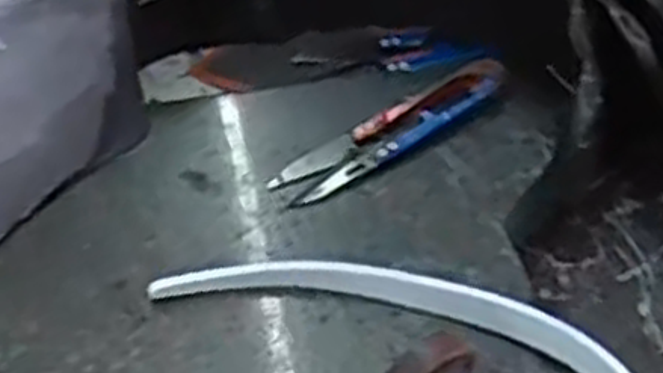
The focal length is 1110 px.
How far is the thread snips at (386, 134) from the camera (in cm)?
44.4
